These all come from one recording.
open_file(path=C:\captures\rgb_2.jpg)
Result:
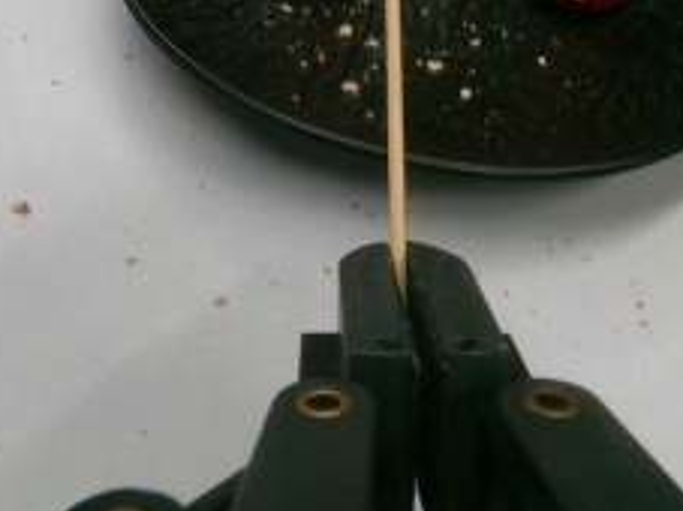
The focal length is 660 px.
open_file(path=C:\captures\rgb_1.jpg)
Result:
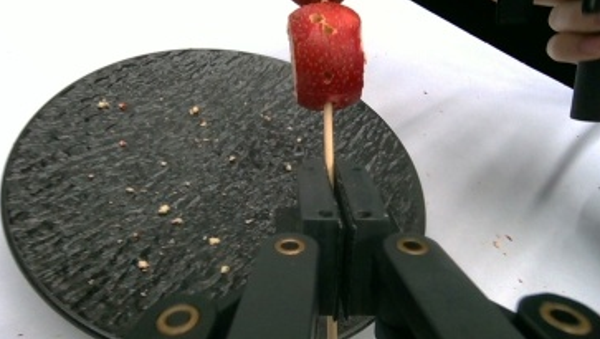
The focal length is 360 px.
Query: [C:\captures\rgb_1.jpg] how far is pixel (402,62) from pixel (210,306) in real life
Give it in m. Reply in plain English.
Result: Around 0.349m, point to point.
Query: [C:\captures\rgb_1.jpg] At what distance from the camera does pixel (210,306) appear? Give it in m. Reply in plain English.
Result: Looks like 0.060m.
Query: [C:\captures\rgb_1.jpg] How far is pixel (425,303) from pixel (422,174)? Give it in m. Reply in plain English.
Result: I'd say 0.205m.
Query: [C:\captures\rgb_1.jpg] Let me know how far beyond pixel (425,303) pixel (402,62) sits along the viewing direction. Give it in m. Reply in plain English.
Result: 0.304m more distance.
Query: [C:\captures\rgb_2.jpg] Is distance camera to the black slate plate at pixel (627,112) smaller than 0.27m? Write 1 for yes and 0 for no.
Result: 1
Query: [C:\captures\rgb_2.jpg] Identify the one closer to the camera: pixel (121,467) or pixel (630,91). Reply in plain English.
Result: The closer one is pixel (121,467).
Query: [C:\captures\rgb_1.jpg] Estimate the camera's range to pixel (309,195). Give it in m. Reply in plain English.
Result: I'd say 0.088m.
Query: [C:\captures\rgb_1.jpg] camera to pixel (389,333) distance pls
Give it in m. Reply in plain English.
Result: 0.073m or so.
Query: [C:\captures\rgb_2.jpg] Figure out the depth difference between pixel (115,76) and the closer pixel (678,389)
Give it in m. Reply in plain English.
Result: Around 0.041m, I think.
